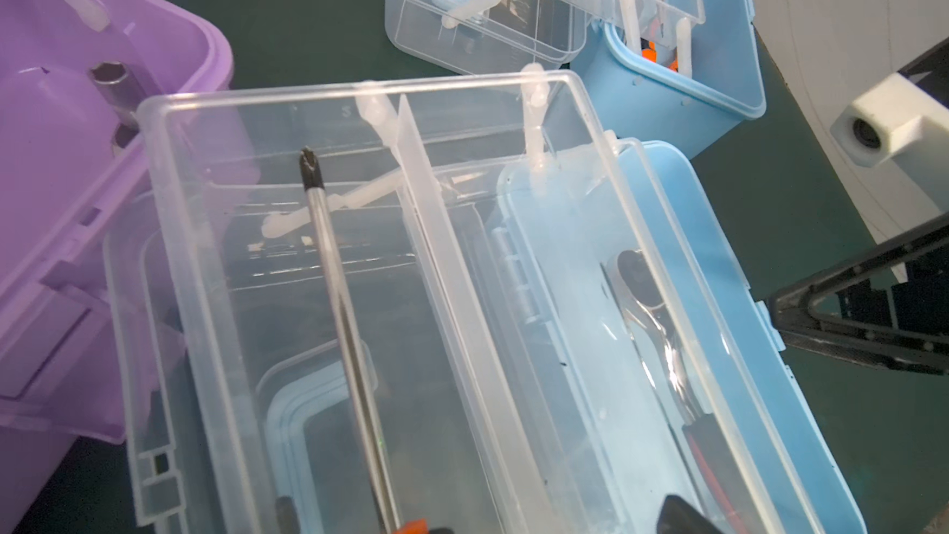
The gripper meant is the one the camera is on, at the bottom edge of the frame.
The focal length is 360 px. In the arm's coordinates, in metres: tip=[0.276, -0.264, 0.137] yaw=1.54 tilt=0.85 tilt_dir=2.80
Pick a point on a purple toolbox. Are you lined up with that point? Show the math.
Purple toolbox: at (51, 174)
Where the gripper would land if lowered vertically: (480, 524)
Gap right in the image ≈ -0.199 m
Gap up in the image ≈ 0.148 m
Image right, in the arm's axes = (cos(yaw), sin(yaw)) = (cos(1.54), sin(1.54)) = (0.031, 1.000)
Image up, in the arm's axes = (-sin(yaw), cos(yaw)) = (-1.000, 0.031)
Move = gap right · image right + gap up · image up = -0.199 · (0.031, 1.000) + 0.148 · (-1.000, 0.031) = (-0.154, -0.194) m
New position = tip + move = (0.276, -0.264) + (-0.154, -0.194) = (0.122, -0.458) m
Length of the move = √((-0.154)² + (-0.194)²) = 0.248 m
Lined up (within 0.02 m)? 0.248 ≥ 0.02, so no
